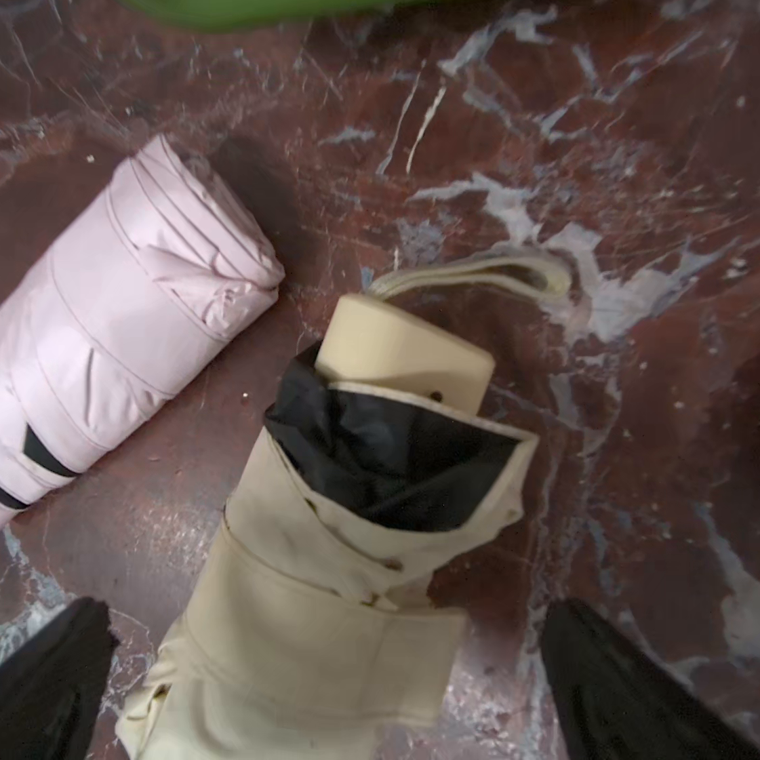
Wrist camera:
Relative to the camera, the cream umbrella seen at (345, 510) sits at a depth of 10.2 centimeters.
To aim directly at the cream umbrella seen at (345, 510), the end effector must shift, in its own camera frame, up.
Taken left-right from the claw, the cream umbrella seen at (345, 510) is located 0.4 centimeters right.
